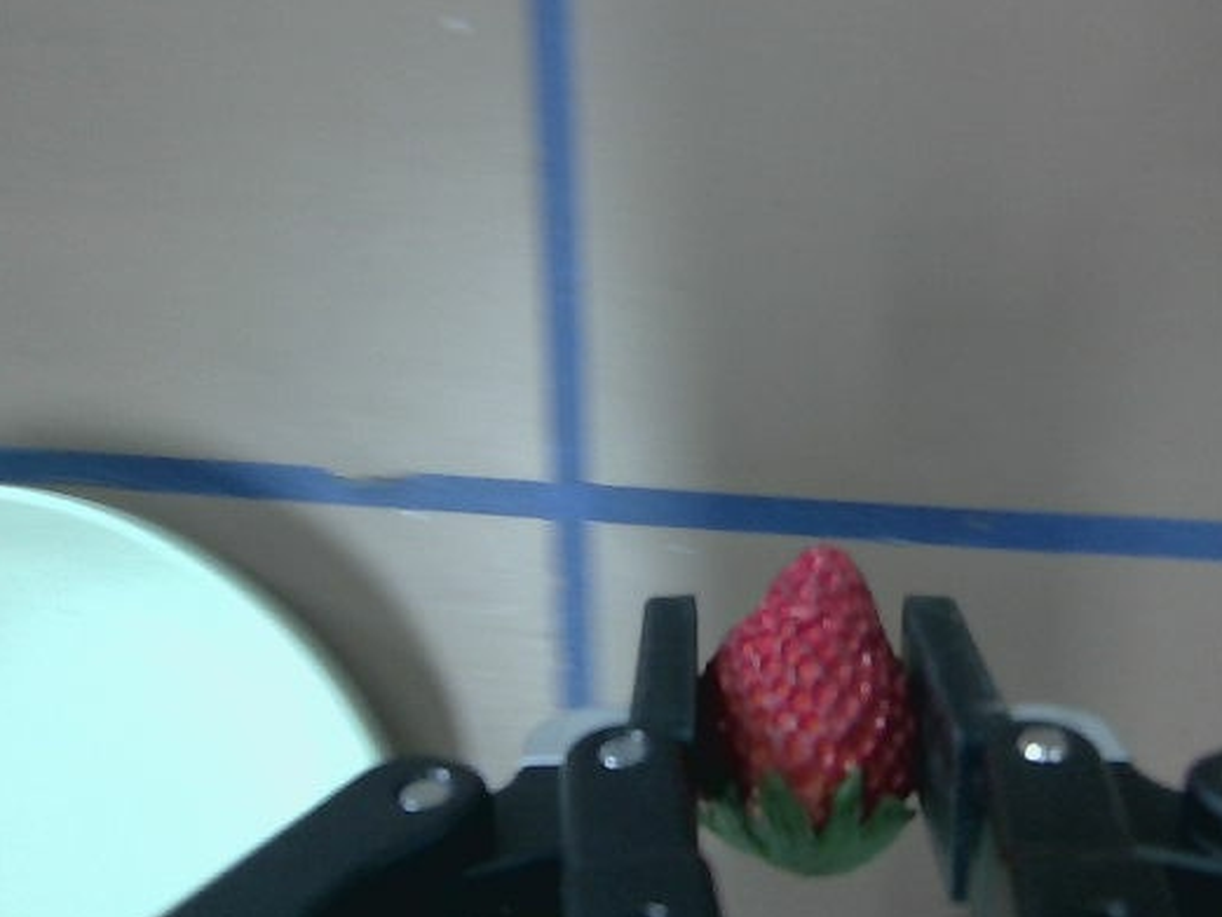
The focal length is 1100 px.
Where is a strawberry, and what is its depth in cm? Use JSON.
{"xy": [808, 714], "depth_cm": 13.2}
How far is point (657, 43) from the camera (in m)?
0.249
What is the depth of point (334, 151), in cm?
26.5
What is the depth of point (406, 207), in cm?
26.6
